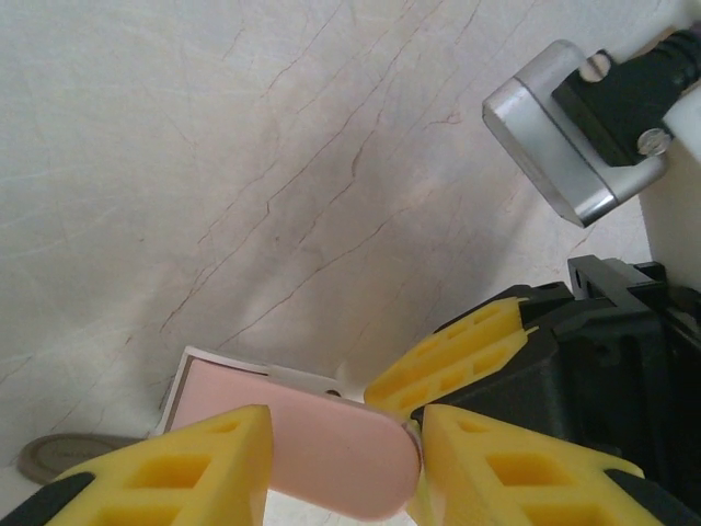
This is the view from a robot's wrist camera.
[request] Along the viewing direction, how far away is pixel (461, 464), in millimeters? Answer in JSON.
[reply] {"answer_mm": 65}
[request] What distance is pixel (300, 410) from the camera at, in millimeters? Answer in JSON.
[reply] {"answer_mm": 102}
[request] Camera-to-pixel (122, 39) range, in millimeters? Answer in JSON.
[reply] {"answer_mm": 116}
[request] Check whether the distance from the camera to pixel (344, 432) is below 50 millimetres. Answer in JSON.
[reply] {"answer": false}
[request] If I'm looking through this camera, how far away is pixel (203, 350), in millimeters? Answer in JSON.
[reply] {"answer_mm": 132}
